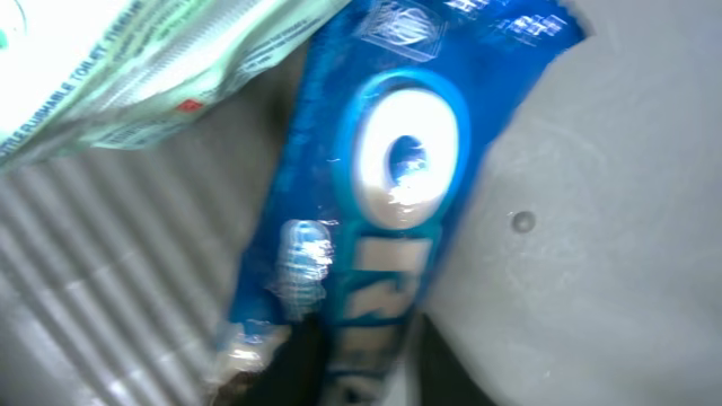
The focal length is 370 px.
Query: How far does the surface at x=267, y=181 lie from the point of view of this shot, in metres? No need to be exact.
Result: 0.12m
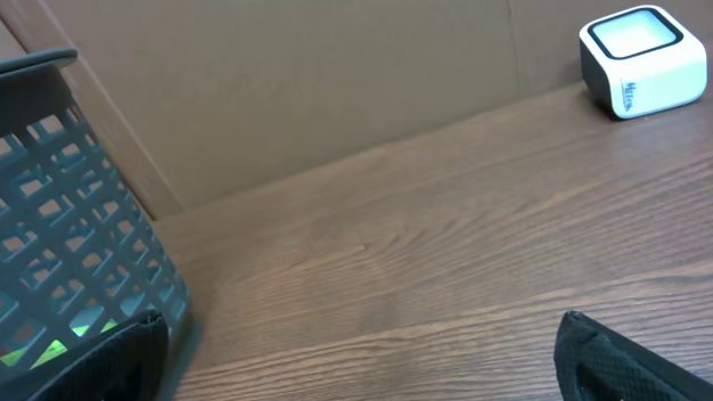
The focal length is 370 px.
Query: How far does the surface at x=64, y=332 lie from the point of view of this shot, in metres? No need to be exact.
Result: 0.24m
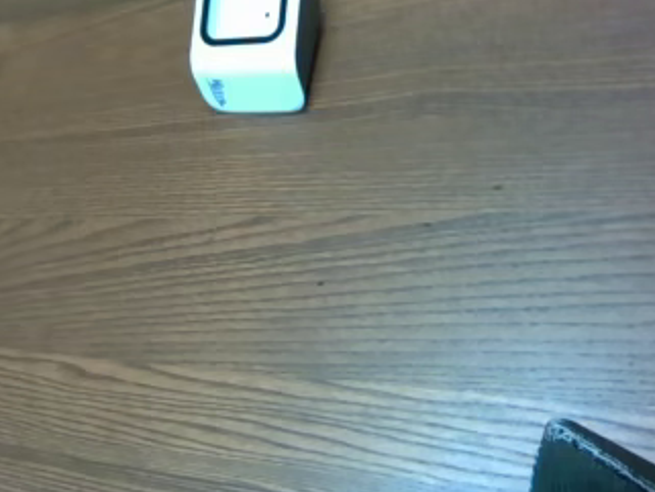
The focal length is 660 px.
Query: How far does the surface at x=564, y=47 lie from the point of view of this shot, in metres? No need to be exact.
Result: 0.50m
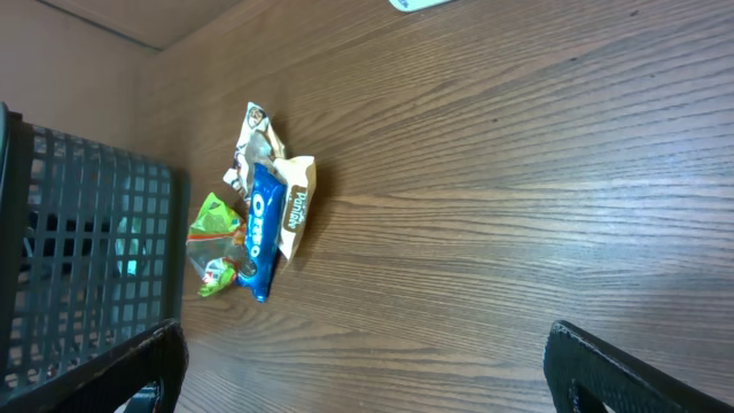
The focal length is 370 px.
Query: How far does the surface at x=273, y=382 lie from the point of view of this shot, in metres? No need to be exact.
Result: 0.52m
